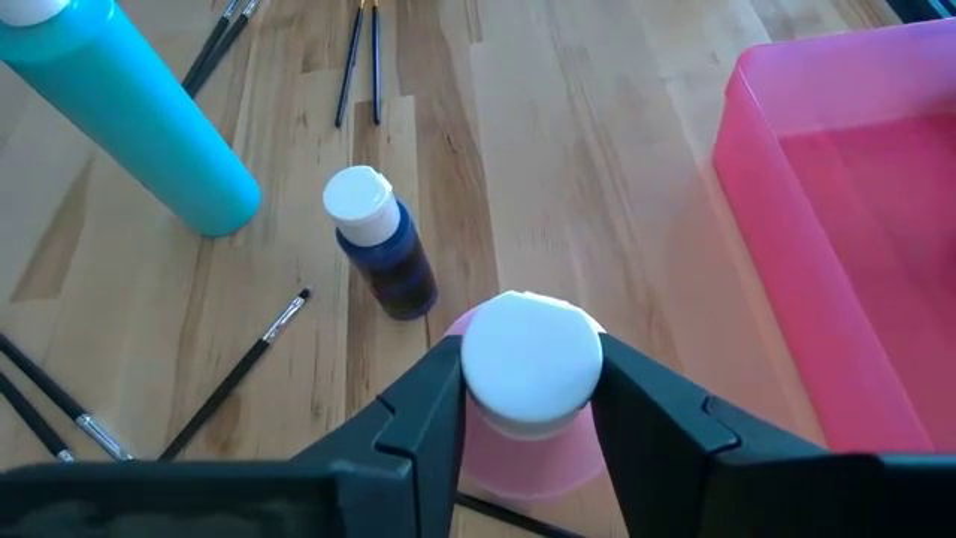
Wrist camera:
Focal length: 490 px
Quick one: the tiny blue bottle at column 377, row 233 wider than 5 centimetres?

no

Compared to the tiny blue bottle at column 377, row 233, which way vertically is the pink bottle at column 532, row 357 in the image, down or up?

down

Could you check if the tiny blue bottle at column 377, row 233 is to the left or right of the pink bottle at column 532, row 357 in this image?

left

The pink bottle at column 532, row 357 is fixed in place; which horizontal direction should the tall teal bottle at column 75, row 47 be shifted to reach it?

right

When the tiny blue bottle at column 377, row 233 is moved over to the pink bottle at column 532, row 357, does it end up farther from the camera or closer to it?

closer

